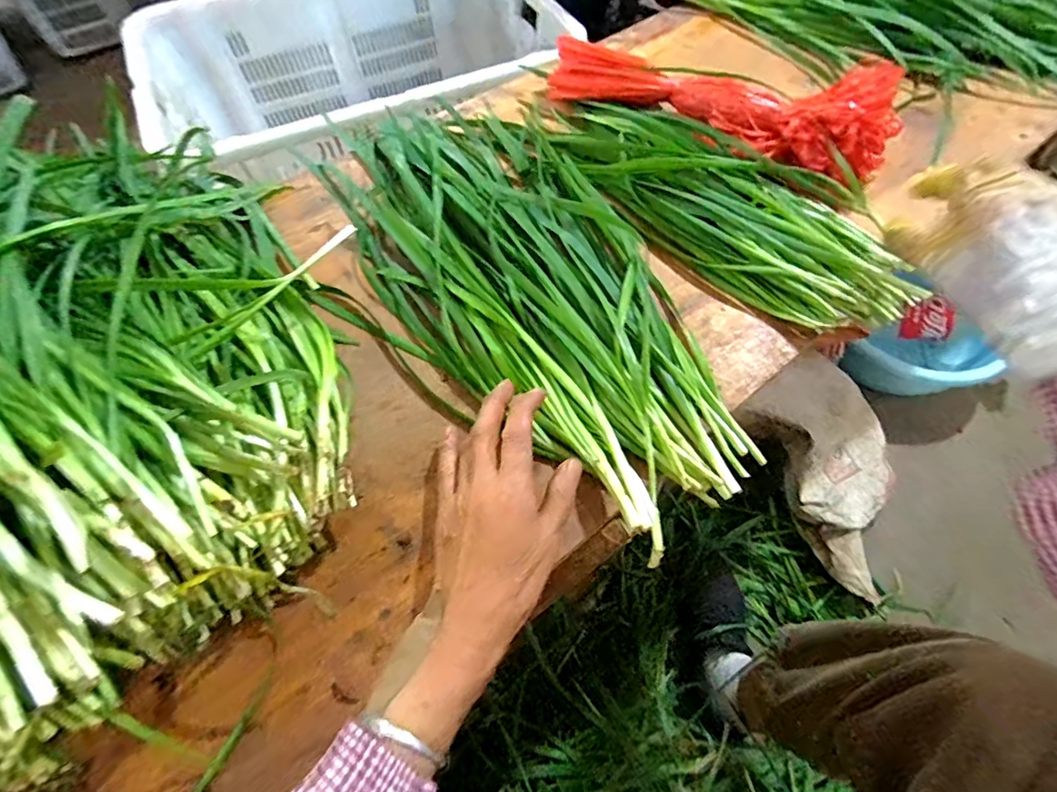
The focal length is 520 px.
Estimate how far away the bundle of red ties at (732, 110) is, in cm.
50.3
